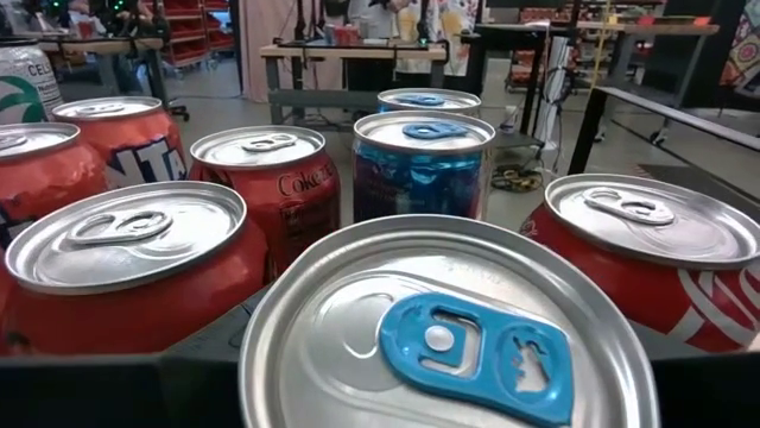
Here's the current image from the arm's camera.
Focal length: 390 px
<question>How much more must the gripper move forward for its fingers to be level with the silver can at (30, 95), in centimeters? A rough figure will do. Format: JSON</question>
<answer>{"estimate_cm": 12}</answer>
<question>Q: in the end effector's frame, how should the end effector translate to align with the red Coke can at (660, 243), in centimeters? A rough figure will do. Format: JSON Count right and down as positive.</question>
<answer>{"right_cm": 6, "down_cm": -1}</answer>
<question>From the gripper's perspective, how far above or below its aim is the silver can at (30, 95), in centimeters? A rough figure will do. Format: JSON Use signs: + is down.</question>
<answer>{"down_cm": -4}</answer>
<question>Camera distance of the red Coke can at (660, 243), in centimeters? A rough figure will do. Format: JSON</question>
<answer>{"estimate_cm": 10}</answer>
